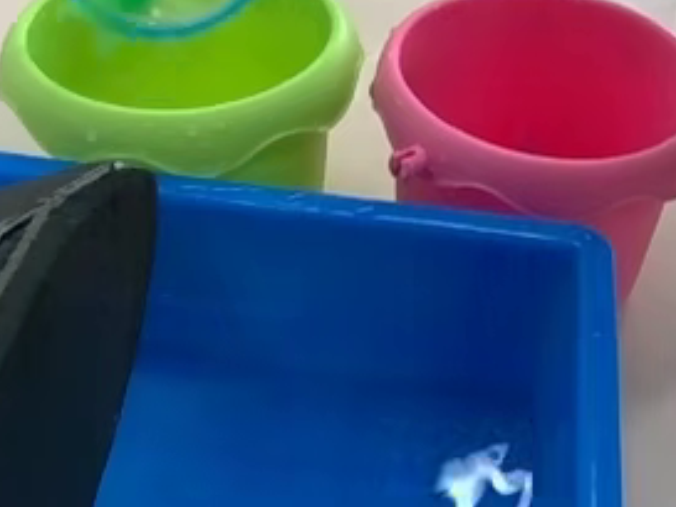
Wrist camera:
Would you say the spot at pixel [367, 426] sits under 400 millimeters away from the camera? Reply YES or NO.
YES
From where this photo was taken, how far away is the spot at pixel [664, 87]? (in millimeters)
around 322 millimeters
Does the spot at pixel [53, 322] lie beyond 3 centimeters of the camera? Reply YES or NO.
YES
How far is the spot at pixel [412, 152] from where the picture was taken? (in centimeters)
around 29.1 centimeters
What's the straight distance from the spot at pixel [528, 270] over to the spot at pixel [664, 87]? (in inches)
around 3.9 inches
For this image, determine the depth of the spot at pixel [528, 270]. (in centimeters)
around 27.0 centimeters
